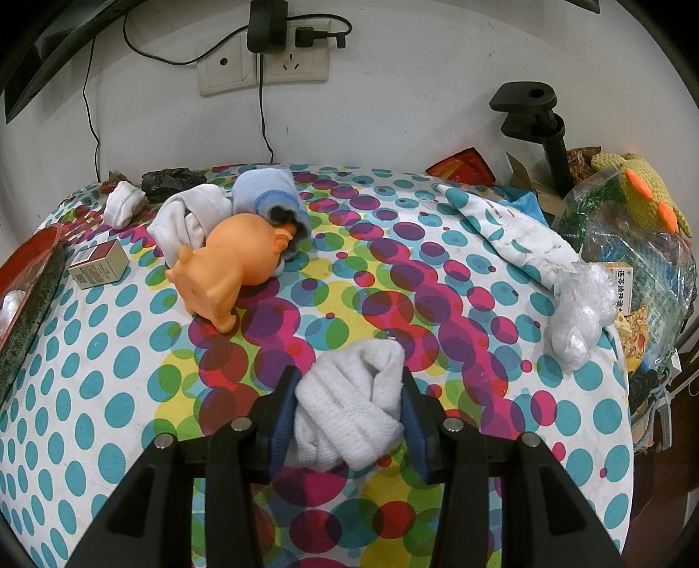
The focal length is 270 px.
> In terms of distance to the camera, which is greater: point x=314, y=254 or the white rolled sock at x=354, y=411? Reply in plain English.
Between point x=314, y=254 and the white rolled sock at x=354, y=411, the one lying at greater depth is point x=314, y=254.
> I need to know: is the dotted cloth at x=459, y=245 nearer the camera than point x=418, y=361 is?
No
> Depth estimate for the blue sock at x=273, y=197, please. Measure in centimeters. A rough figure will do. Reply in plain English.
From where the picture was taken, the blue sock at x=273, y=197 is about 16 cm away.
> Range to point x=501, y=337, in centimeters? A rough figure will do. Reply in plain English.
Point x=501, y=337 has a depth from the camera of 15 cm.
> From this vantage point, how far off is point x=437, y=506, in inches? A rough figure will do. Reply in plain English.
Along the camera's viewing axis, point x=437, y=506 is 4 in out.
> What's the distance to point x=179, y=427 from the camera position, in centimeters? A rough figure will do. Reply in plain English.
From where the picture was taken, point x=179, y=427 is about 11 cm away.
